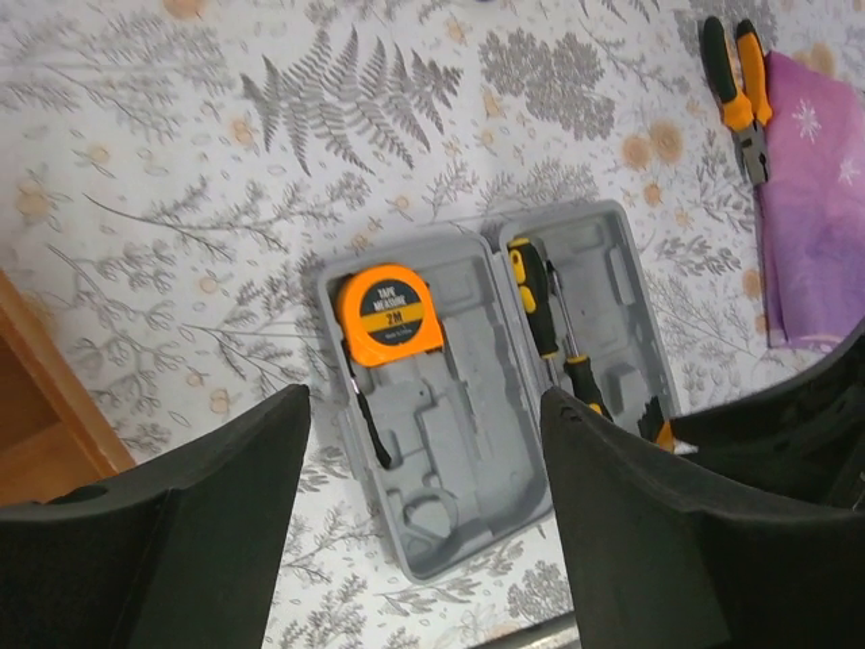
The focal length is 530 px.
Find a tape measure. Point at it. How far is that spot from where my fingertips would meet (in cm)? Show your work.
Where the fingertips would meet: pixel (422, 397), depth ~ 14.9 cm
Tape measure: pixel (385, 311), depth ~ 31.5 cm
Ahead = object depth - fingertip depth = 31.5 - 14.9 = 16.6 cm
Right of the fingertips ~ -2.6 cm
Down from the fingertips ~ -3.1 cm
Straight-line distance = sqrt(ahead**2 + right**2 + down**2) = sqrt(16.6**2 + (-2.6)**2 + (-3.1)**2) = 17.1 cm
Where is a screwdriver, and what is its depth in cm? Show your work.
Position in the image: (527, 262)
Opposite edges: (520, 238), (558, 378)
Span in the image = sqrt((558 - 520)**2 + (378 - 238)**2) = 145 px
Physical span ~ 10.3 cm
Distance = focal length * physical span / span in the image = 530 * 10.3 / 145 = 37.6 cm
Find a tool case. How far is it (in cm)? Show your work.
Position in the image: (454, 409)
Opposite edges: (458, 234), (538, 520)
Span in the image = sqrt((538 - 458)**2 + (520 - 234)**2) = 297 px
Physical span ~ 19.9 cm
Distance = focal length * physical span / span in the image = 530 * 19.9 / 297 = 35.5 cm
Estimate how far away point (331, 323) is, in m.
0.31
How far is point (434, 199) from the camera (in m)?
0.36
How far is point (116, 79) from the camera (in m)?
0.29
